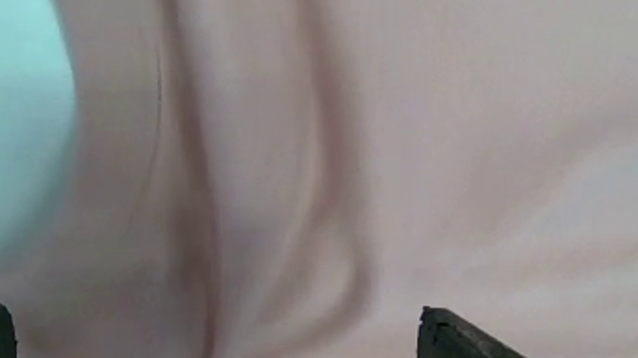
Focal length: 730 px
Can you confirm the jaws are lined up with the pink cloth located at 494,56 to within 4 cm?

No.

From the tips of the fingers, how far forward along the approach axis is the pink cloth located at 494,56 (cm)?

10.2

